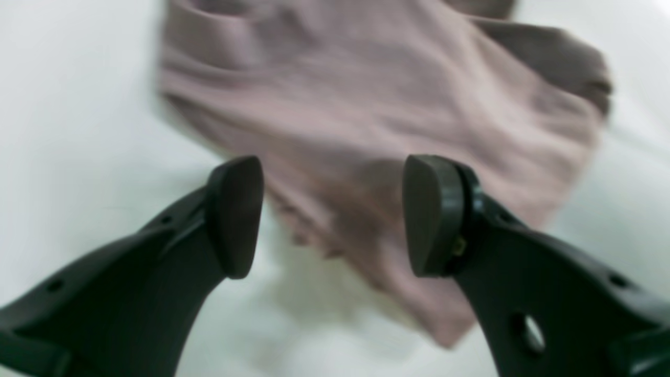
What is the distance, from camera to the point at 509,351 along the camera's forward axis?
6.9 cm

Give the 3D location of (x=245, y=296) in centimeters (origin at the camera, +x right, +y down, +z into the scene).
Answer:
(-5.4, 5.9, 16.1)

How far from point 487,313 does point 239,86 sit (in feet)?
0.508

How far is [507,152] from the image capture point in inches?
5.44

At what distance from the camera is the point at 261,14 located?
157 millimetres

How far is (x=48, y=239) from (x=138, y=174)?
0.242ft

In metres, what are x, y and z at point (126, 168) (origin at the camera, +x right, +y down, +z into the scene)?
(-0.136, -0.014, 0.179)

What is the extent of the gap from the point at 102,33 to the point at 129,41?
0.073 feet

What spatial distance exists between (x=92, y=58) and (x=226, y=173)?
0.604 ft

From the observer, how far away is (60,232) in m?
0.179

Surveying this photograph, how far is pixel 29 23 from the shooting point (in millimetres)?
195

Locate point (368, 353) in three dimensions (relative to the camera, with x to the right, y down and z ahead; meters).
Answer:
(0.015, 0.087, 0.152)

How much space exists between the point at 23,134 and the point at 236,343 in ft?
0.665

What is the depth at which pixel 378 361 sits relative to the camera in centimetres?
15.1

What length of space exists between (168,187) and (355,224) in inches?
4.65

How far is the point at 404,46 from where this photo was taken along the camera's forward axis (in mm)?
150

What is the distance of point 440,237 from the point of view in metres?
0.079

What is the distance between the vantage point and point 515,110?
0.148 metres
